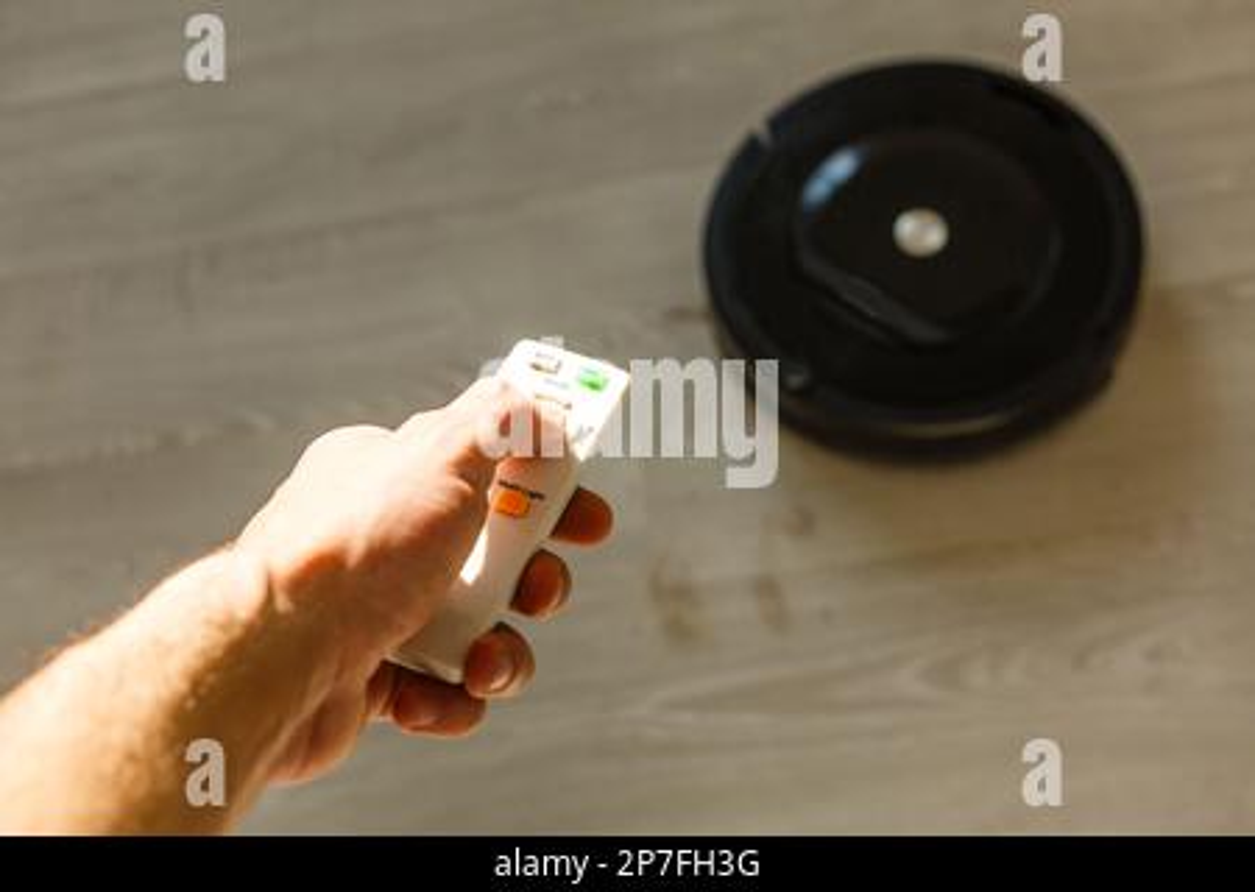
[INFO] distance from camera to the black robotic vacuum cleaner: 1.97 meters
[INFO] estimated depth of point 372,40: 2.22 meters
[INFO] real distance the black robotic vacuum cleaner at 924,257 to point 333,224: 0.53 meters
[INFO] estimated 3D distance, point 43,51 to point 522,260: 0.53 meters
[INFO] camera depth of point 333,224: 2.15 meters
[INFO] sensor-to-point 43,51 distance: 2.29 meters
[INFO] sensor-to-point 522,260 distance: 2.11 meters
